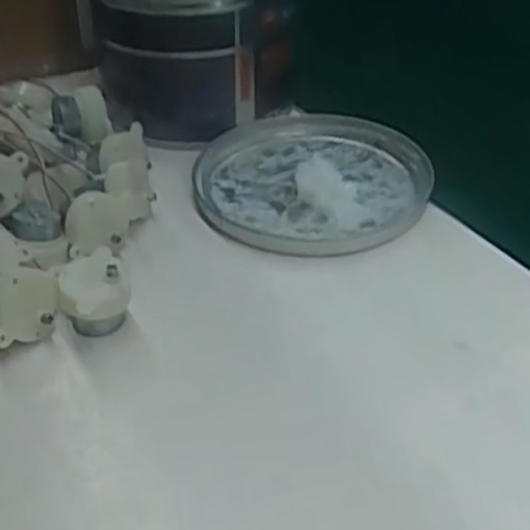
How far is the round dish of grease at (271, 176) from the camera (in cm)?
43.5
